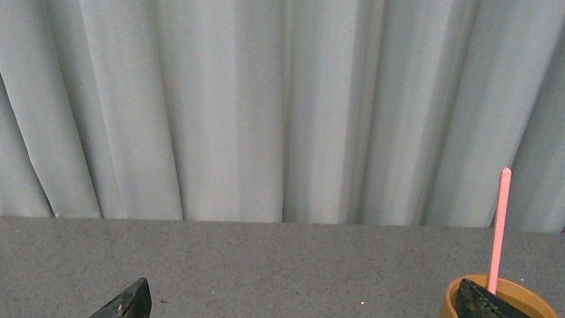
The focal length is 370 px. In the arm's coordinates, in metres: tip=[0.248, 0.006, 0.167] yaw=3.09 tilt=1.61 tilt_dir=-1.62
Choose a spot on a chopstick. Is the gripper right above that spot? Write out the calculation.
Chopstick: pixel (498, 231)
Where the gripper would land: below the picture
Error right in the picture ~ 0.186 m
Error up in the picture ~ 0.188 m
Picture right, in the arm's axes = (cos(yaw), sin(yaw)) = (cos(3.09), sin(3.09)) = (-0.999, 0.052)
Picture up, in the arm's axes = (-sin(yaw), cos(yaw)) = (-0.052, -0.999)
Move = error right * picture right + error up * picture up = 0.186 * (-0.999, 0.052) + 0.188 * (-0.052, -0.999) = (-0.196, -0.178) m
New position = tip + move = (0.248, 0.006) + (-0.196, -0.178) = (0.052, -0.172) m
Length of the move = sqrt((-0.196)**2 + (-0.178)**2) = 0.265 m
Lined up (within 0.02 m)? 0.265 >= 0.02, so no
